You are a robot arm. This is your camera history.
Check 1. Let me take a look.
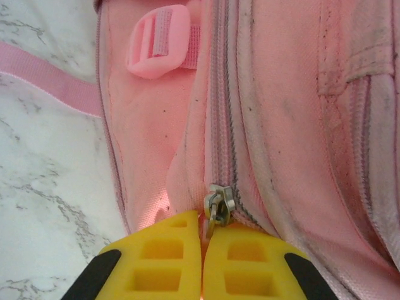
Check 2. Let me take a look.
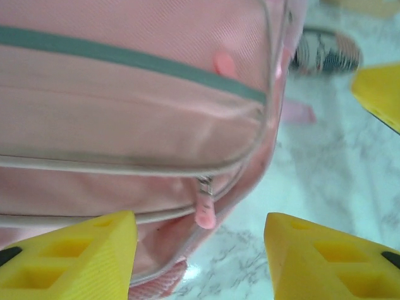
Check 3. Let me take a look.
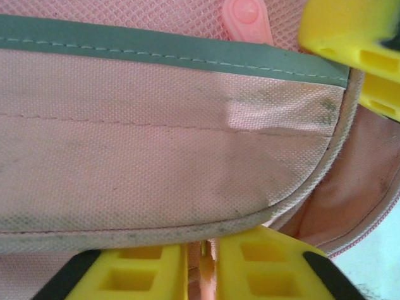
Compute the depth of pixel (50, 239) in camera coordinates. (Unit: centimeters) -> 6.9 centimeters
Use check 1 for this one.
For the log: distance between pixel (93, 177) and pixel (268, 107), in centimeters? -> 13.8 centimeters
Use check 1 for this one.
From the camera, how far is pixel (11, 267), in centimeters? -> 15.3 centimeters
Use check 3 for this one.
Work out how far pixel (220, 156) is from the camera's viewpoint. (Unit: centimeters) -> 8.7 centimeters
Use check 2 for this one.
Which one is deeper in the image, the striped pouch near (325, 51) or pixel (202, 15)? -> the striped pouch near (325, 51)
